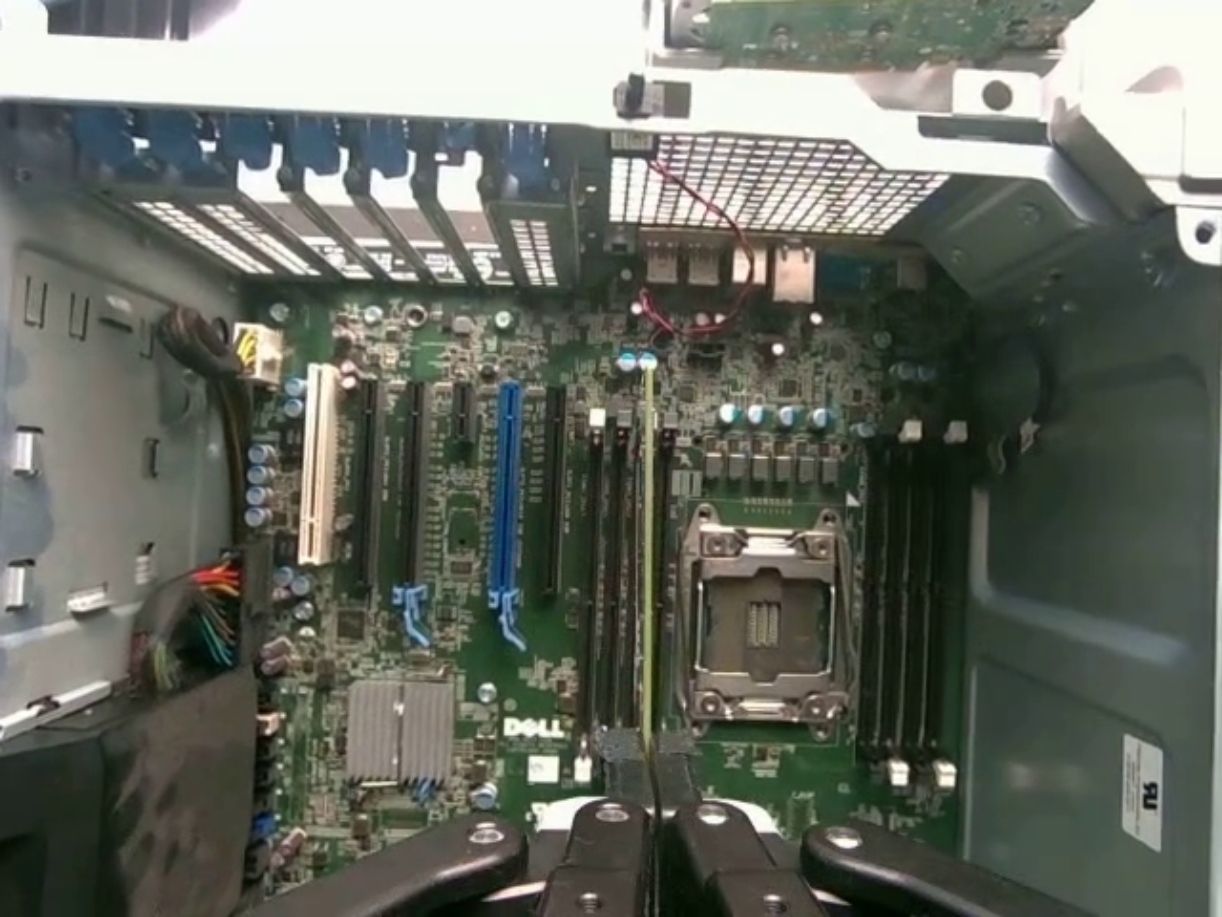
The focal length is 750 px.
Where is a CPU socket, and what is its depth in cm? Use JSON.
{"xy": [766, 650], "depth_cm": 33.4}
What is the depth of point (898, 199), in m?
0.265
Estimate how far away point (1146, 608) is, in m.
0.229
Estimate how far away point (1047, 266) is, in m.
0.248
